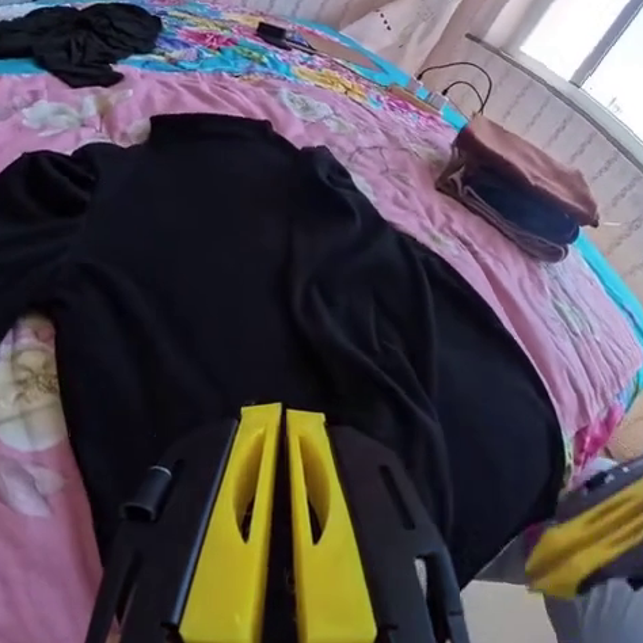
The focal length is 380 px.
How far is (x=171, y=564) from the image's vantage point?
0.060 meters

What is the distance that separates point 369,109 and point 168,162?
2.167ft

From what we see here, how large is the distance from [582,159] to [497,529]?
1.833m

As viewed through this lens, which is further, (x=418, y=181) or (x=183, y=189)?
(x=418, y=181)

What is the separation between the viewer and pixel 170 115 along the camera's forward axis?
45.6 centimetres

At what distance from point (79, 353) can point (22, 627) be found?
0.175 m

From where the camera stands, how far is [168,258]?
1.031 feet

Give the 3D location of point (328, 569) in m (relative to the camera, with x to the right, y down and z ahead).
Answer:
(0.002, 0.048, 0.064)

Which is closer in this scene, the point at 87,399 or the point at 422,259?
the point at 87,399

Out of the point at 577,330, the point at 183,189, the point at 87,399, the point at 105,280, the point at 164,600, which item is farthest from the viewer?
the point at 577,330

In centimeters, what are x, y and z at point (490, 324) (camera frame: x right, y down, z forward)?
(20.0, -0.2, 43.4)

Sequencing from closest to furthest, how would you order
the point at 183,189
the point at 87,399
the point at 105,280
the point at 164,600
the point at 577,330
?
1. the point at 164,600
2. the point at 87,399
3. the point at 105,280
4. the point at 183,189
5. the point at 577,330

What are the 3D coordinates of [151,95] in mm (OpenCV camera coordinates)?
(-246, -359, 507)

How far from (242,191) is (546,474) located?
1.570 ft

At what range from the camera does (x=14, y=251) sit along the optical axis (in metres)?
0.249

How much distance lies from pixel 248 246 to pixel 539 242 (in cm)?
59.1

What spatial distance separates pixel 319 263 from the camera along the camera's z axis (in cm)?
38.4

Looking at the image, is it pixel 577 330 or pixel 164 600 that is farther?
pixel 577 330

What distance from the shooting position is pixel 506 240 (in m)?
0.693

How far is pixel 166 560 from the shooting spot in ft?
0.199

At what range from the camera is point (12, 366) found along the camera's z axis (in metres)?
0.202

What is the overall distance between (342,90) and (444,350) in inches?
33.44

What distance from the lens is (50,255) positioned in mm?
258
